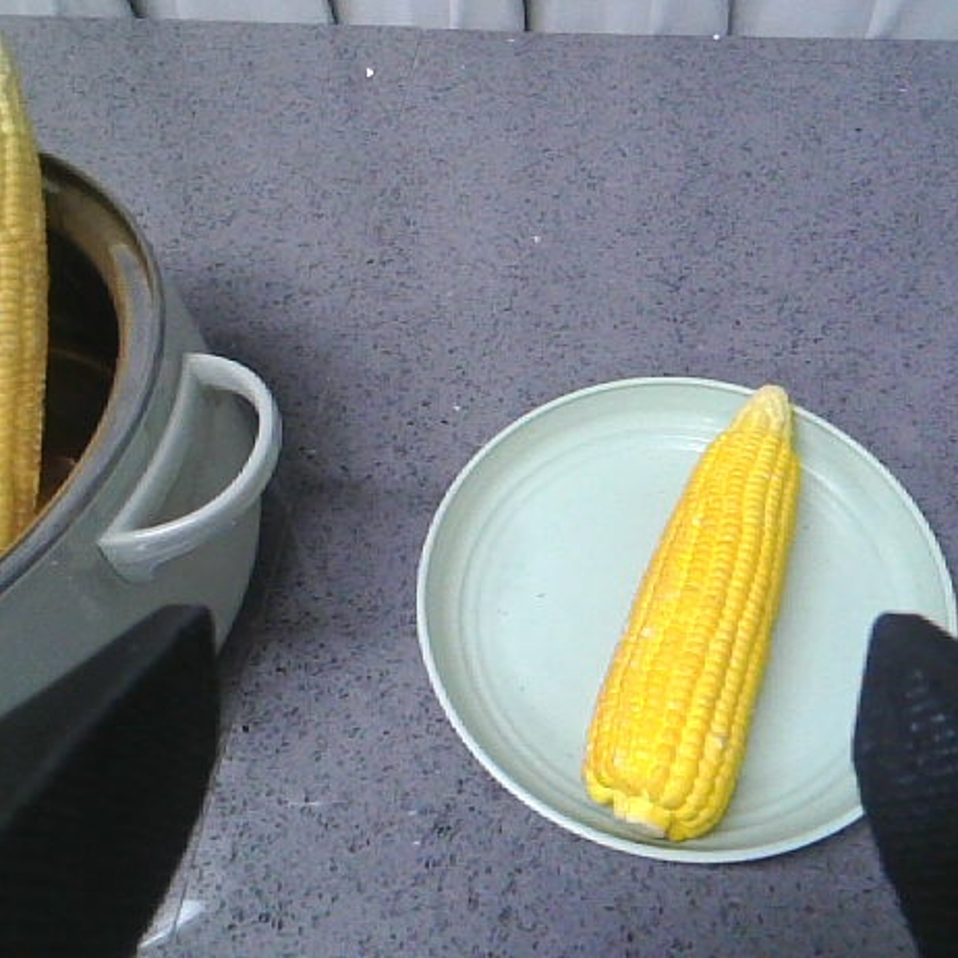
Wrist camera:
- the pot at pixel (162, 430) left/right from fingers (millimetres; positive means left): 115
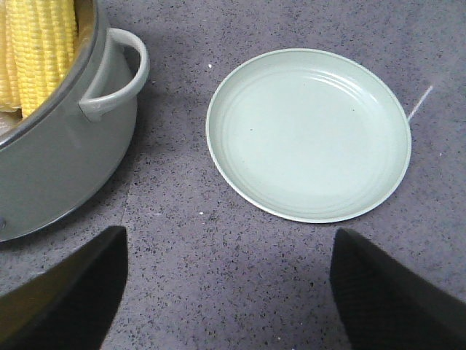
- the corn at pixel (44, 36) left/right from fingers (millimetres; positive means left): 135
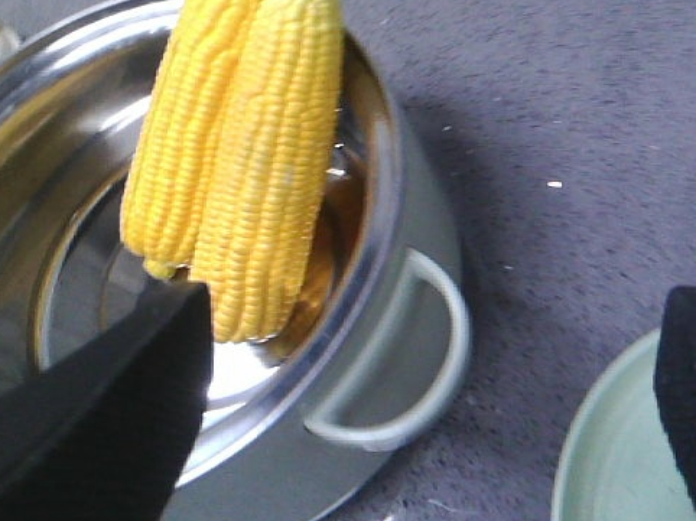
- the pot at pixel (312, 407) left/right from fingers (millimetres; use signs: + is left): 45
